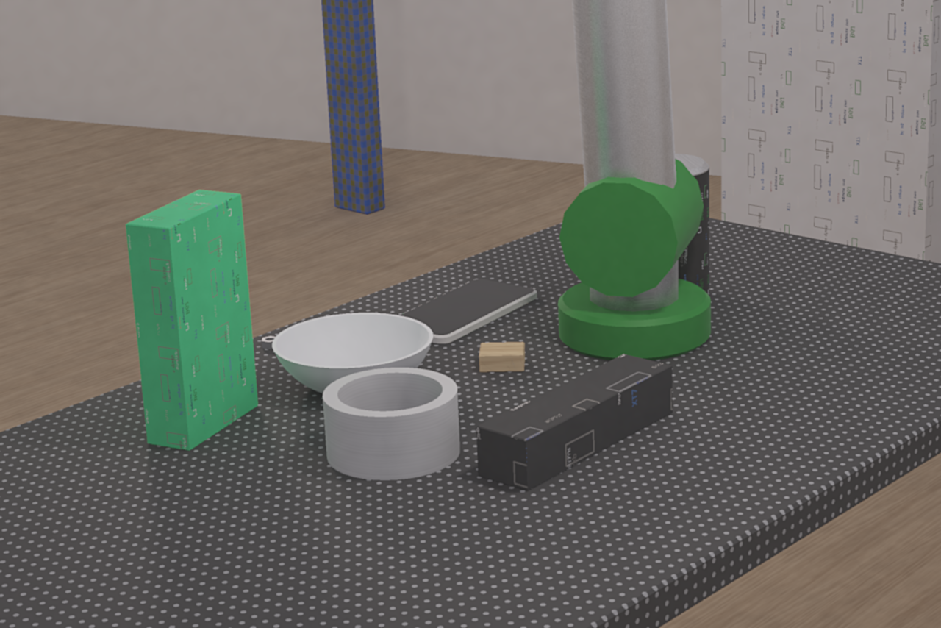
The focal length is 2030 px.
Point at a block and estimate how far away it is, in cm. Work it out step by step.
Location: (502, 357)
Opposite edges: (479, 357), (524, 357)
Span in pixels = 524 - 479 = 45 px
True span ~ 3.6 cm
Depth = focal length * true span / span in pixels = 2030 * 3.6 / 45 = 162.4 cm
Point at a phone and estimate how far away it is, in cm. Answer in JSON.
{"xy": [470, 308], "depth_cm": 174.6}
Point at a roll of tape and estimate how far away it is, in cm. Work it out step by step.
Location: (391, 432)
Opposite edges: (325, 428), (458, 419)
Span in pixels = sqrt((458 - 325)**2 + (428 - 419)**2) = 133 px
True span ~ 9.5 cm
Depth = focal length * true span / span in pixels = 2030 * 9.5 / 133 = 145.0 cm
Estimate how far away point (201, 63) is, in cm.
564.2
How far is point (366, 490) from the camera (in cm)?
141.4
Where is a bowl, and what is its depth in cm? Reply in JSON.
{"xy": [350, 346], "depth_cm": 164.8}
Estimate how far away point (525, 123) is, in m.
5.254
